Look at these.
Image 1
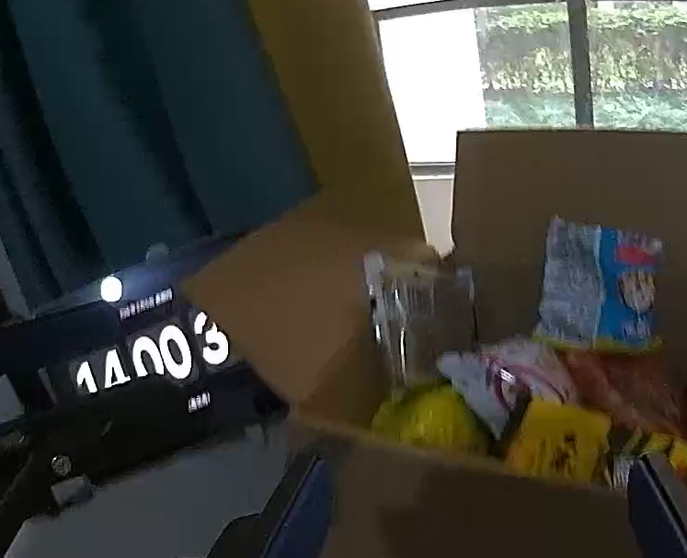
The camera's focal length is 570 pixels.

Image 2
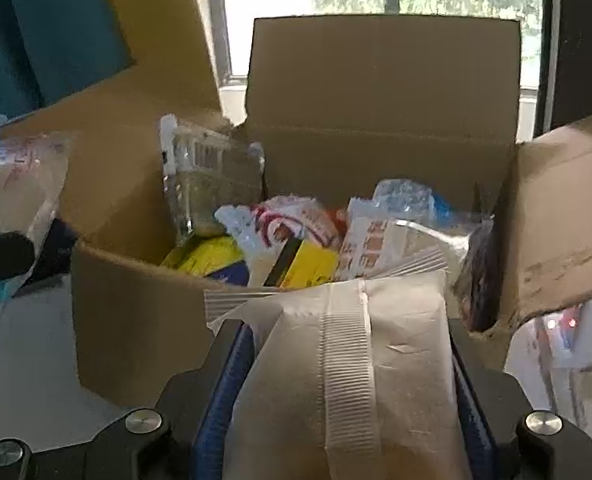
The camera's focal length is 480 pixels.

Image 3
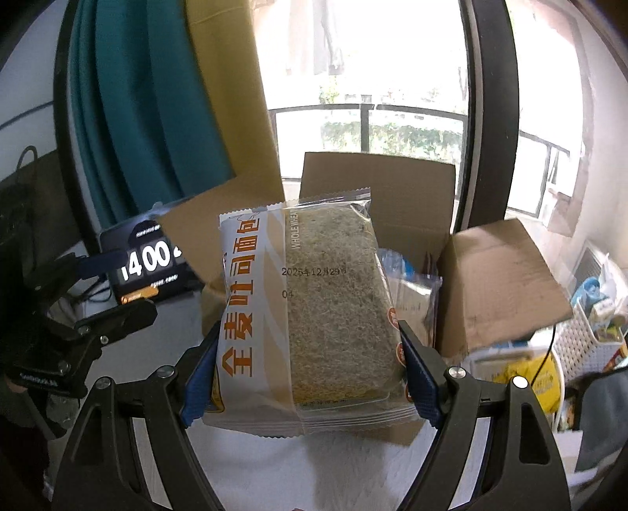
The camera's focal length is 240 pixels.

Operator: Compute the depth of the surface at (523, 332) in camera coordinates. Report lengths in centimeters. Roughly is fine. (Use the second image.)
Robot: 37 centimetres
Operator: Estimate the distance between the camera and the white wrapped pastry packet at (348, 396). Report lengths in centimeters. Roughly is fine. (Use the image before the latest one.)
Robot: 10 centimetres
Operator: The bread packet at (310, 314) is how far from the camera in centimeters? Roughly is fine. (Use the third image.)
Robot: 10 centimetres
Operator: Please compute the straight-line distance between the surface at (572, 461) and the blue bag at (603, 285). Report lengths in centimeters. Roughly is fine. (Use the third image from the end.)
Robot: 14 centimetres
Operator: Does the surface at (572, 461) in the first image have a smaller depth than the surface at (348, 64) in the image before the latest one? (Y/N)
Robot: Y
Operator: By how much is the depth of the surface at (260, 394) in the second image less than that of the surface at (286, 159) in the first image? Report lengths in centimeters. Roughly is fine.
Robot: 37 centimetres
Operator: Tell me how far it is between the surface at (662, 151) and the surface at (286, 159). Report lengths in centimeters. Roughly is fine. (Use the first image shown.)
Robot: 31 centimetres
